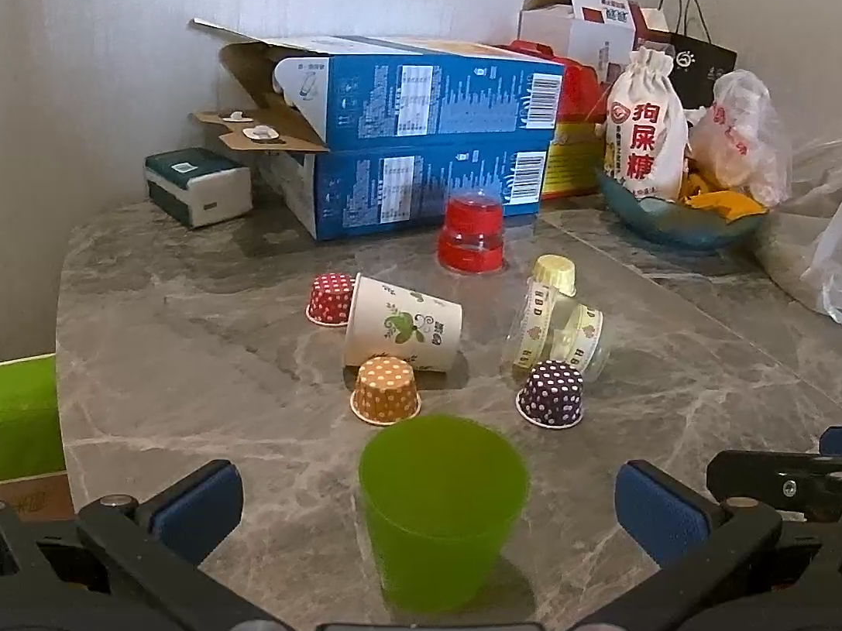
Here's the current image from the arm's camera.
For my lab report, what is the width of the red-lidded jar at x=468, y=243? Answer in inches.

Approximately 2.4 in.

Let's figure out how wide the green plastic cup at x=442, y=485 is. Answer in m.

Best guess: 0.068 m.

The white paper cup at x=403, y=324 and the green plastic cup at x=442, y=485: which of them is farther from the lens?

the white paper cup

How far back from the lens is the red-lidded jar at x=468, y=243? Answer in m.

Around 0.549 m.

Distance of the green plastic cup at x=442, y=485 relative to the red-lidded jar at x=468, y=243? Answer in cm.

Around 33.0 cm.

